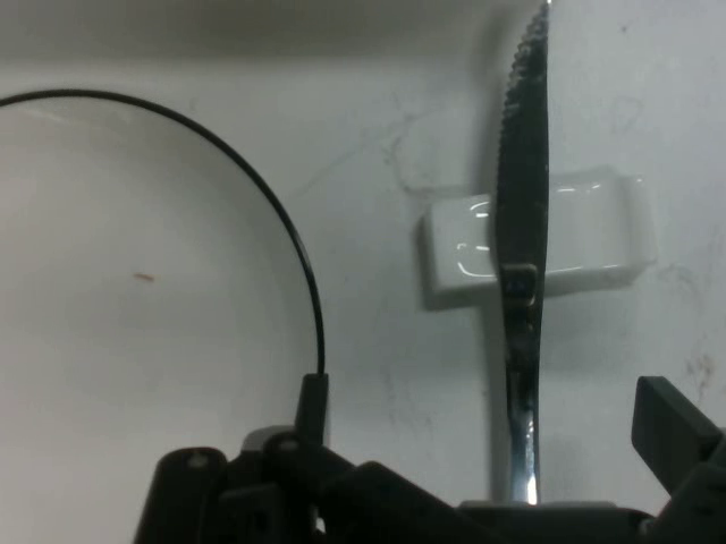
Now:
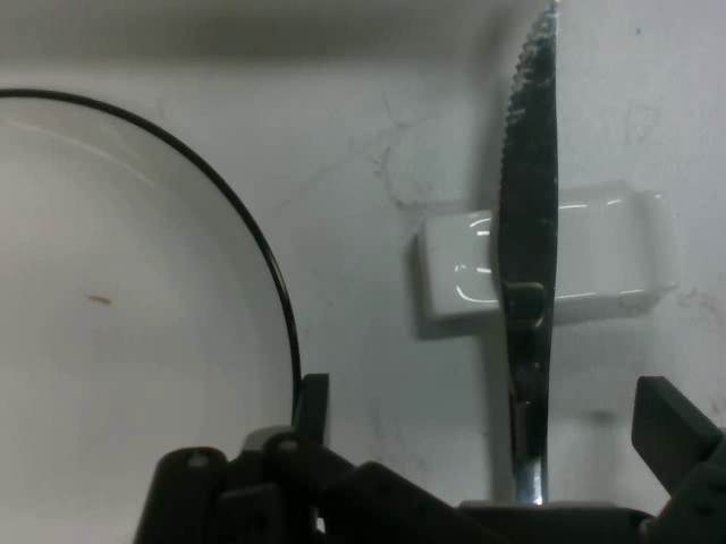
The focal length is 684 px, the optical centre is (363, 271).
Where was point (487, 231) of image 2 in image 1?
[485, 213]
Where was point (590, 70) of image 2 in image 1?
[580, 66]
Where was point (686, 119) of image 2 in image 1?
[667, 110]
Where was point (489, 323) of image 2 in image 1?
[488, 296]
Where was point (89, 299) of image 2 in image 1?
[130, 276]
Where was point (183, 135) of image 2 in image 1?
[211, 128]
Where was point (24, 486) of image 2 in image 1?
[76, 442]
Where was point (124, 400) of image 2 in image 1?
[163, 365]
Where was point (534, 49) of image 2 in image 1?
[528, 49]
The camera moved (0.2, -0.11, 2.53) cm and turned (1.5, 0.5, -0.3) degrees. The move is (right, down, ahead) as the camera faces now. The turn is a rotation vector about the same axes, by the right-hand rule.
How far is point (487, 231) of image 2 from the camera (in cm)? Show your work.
Same point in image 1: (485, 213)
Lens distortion: small
Corrected for the turn = (485, 213) rotated by (-1.5, -0.5, 0.3) degrees = (479, 232)
Parallax in x = 479 - 487 = -8 px, too small to triangulate
Estimated depth: about 20.1 cm
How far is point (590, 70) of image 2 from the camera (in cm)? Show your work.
Same point in image 1: (580, 66)
Lens distortion: small
Corrected for the turn = (580, 66) rotated by (-1.5, -0.5, 0.3) degrees = (573, 87)
Parallax in x = 573 - 590 = -17 px
Pixels from centre = 573 - 363 = 210 px
Depth = (focal length * move right - pixels from centre * move ahead) / parallax = (684 * 0.2 - 210 * 2.53) / (-17) = (136.8 - 531.3) / (-17) = -394.5 / (-17) = 23.2 cm
